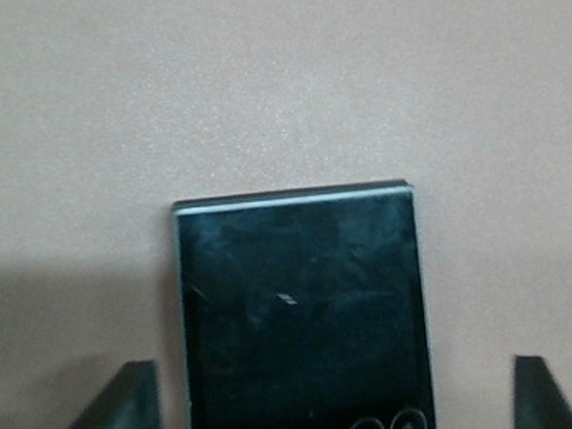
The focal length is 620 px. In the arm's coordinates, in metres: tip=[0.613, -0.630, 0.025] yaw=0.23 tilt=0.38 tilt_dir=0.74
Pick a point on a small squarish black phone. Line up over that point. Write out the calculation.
Small squarish black phone: pixel (302, 338)
Going straight down, the gripper lands at: (323, 357)
Gap right in the picture ~ -0.006 m
Gap up in the picture ~ 0.006 m
Picture right, in the arm's axes = (cos(yaw), sin(yaw)) = (cos(0.23), sin(0.23)) = (0.974, 0.228)
Picture up, in the arm's axes = (-sin(yaw), cos(yaw)) = (-0.228, 0.974)
Move = gap right * picture right + gap up * picture up = -0.006 * (0.974, 0.228) + 0.006 * (-0.228, 0.974) = (-0.007, 0.004) m
New position = tip + move = (0.613, -0.630) + (-0.007, 0.004) = (0.606, -0.626) m
Distance to move = sqrt((-0.007)**2 + 0.004**2) = 0.008 m
Lined up before moving (within 0.02 m)? 0.008 < 0.02, so yes
